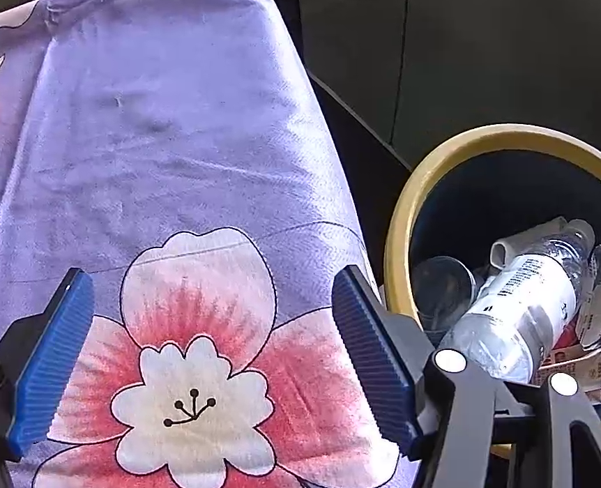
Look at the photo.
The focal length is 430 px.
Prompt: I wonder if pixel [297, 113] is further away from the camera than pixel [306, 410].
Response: Yes.

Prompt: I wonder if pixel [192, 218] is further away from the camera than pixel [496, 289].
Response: No.

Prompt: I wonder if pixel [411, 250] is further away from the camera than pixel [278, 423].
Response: Yes.

